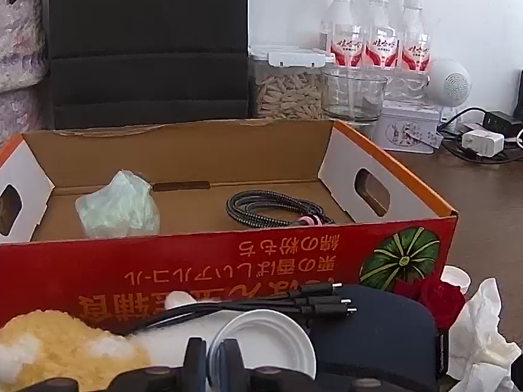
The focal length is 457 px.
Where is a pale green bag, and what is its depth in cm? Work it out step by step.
Pixel: (117, 213)
Endpoints: (75, 207), (155, 201)
Apparent span = sqrt((155 - 75)**2 + (207 - 201)**2) = 80 px
Actual span ~ 6.0 cm
Depth = focal length * actual span / apparent span = 457 * 6.0 / 80 = 34.3 cm
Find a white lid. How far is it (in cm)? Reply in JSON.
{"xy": [269, 339], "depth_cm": 15.5}
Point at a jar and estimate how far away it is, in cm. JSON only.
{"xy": [355, 95], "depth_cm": 55.2}
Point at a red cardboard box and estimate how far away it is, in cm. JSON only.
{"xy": [157, 268], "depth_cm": 25.2}
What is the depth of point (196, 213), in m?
0.426
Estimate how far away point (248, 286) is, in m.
0.268
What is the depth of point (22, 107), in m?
0.571
